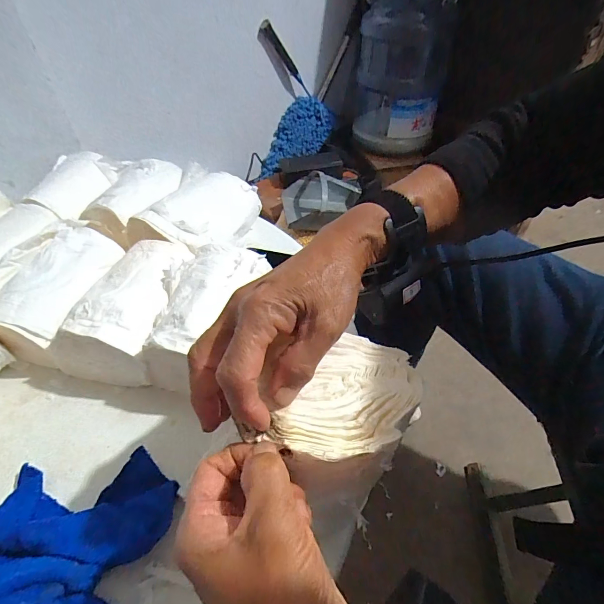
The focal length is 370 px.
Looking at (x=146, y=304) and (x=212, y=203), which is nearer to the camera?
(x=146, y=304)

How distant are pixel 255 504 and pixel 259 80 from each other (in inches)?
44.03

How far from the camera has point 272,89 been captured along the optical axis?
106.9 centimetres

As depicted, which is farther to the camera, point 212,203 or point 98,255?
point 212,203

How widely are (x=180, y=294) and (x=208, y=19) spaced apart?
2.712 feet

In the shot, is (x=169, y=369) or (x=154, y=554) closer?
(x=154, y=554)

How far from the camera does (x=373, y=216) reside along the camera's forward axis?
0.259 metres

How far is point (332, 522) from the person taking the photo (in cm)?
32.1

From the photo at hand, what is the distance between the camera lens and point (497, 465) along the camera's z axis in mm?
715

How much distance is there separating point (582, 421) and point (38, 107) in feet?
2.879

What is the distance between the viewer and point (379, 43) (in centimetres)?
94.0

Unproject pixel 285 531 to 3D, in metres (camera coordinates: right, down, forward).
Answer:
(-0.007, 0.106, 0.169)

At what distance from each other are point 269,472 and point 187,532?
5.1 centimetres

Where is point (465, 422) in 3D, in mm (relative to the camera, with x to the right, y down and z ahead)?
(344, 253, 771)

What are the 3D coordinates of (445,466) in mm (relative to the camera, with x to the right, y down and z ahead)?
(285, 327, 728)

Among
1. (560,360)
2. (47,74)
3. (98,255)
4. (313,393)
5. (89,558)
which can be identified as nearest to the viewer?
(313,393)

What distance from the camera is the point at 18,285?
41.9 centimetres

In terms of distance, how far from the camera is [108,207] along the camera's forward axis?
52.3cm

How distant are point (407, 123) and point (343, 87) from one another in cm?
30.2

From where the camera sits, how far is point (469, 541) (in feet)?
2.081

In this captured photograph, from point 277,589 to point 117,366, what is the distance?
0.312m

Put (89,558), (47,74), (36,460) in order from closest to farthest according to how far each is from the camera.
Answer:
1. (89,558)
2. (36,460)
3. (47,74)

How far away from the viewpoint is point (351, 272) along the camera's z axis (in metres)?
0.238
